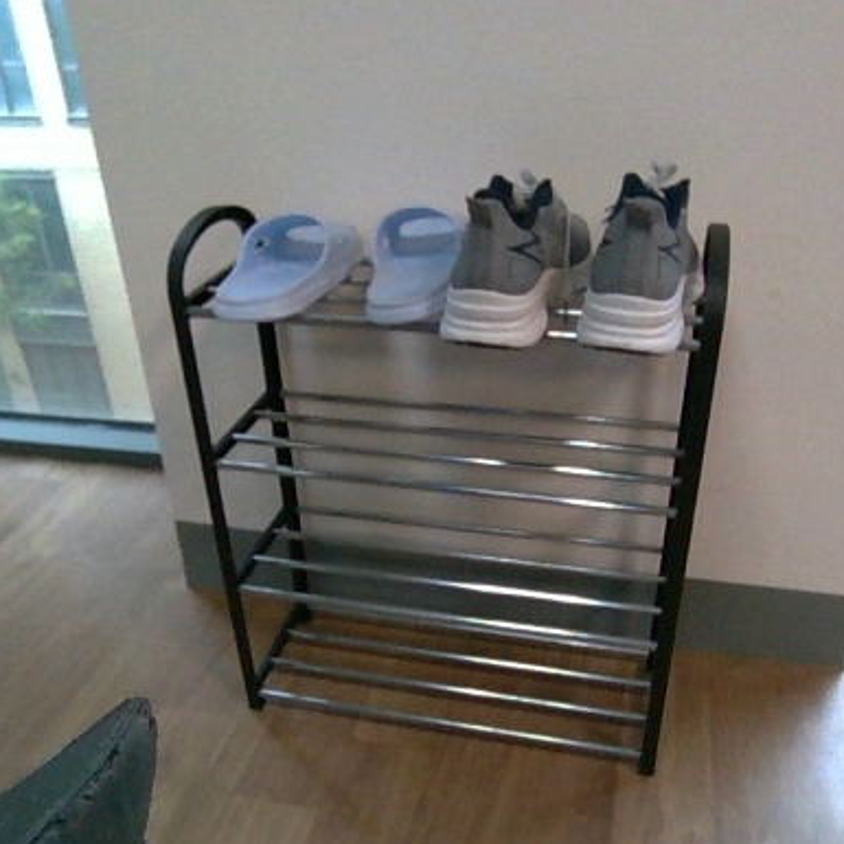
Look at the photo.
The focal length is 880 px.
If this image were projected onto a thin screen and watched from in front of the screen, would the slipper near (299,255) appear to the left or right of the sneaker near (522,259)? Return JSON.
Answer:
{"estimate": "left"}
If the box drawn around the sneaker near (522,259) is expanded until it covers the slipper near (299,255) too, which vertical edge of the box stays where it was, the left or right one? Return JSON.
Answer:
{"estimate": "right"}
